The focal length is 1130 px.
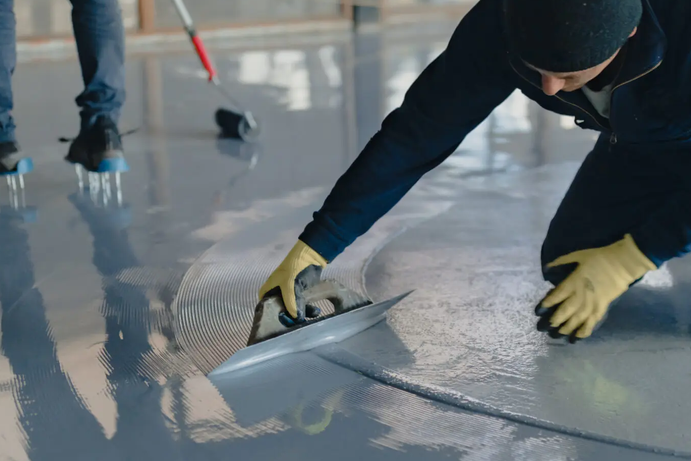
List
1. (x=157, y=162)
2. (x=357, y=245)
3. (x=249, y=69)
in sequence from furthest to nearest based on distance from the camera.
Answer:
(x=249, y=69)
(x=157, y=162)
(x=357, y=245)

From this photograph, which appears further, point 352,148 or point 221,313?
point 352,148

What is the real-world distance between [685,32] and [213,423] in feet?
2.84

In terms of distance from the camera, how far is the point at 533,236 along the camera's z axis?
8.25ft

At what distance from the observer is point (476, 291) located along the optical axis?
216 centimetres

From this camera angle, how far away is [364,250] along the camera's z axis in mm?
2432

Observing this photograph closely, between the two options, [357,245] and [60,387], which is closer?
[60,387]

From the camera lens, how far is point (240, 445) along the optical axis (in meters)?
1.56

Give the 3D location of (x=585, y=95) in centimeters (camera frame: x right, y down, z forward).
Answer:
(37, -21, 173)

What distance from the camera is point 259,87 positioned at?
15.8ft

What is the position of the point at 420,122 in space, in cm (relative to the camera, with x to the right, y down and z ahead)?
(12, -17, 178)

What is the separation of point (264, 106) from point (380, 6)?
2.87 meters

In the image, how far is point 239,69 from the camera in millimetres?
5376

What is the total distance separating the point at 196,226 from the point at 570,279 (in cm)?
113

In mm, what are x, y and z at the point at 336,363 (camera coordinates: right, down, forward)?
(-15, 218, 1838)

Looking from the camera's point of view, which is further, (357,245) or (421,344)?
(357,245)

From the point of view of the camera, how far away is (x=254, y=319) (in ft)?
6.04

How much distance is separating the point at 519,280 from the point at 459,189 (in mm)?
787

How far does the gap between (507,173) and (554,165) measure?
0.17m

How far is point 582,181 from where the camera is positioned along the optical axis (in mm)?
2127

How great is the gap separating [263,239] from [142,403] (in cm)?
88

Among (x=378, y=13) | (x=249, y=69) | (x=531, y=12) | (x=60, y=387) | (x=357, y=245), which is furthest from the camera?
(x=378, y=13)

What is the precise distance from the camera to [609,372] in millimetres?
1762
